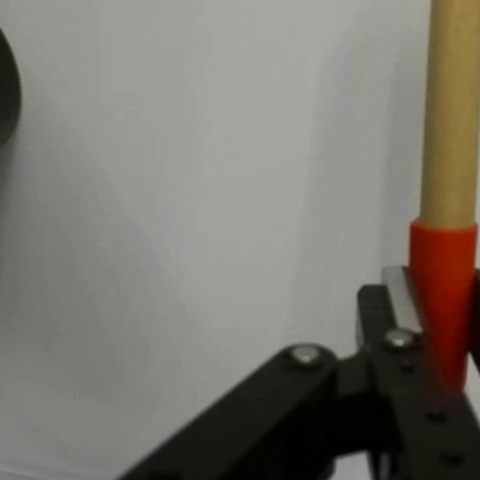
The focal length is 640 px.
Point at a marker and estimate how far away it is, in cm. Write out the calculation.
Pixel: (450, 150)
Edges: (423, 154), (478, 158)
Size in pixels = √((478 - 423)² + (158 - 154)²) = 55 px
Actual size ≈ 1.3 cm
Depth = focal length × actual size / size in pixels = 640 × 1.3 / 55 = 15.1 cm
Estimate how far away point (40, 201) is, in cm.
26.8
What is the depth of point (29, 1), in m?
0.22
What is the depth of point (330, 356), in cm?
12.1
